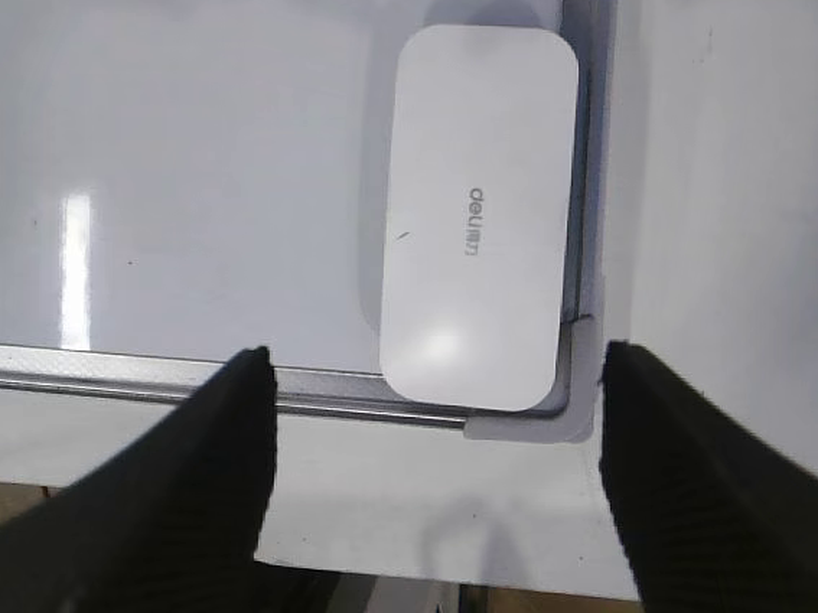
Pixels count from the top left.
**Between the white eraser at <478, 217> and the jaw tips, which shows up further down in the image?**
The jaw tips.

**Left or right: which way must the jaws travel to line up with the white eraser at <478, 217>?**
Right.

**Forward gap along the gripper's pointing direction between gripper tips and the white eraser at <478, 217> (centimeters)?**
12.1 cm.

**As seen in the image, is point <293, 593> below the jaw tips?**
Yes.

